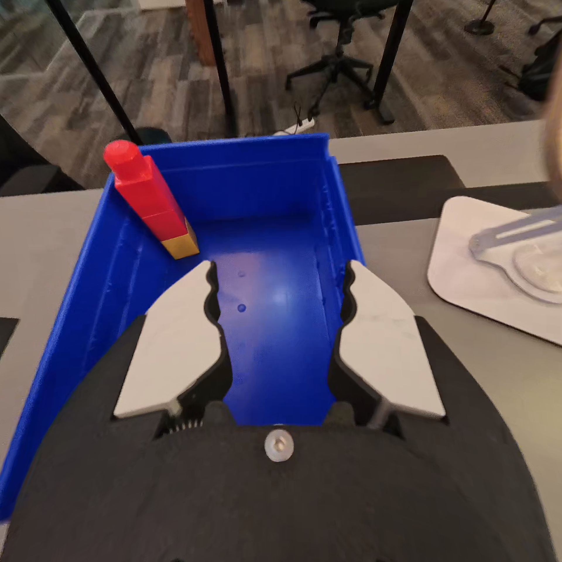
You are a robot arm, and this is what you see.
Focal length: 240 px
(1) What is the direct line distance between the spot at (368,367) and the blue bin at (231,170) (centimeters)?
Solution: 25.6
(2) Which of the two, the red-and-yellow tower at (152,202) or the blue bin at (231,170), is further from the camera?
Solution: blue bin
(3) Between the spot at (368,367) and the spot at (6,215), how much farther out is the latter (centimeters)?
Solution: 32.8
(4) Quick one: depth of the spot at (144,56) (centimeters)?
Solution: 209.9
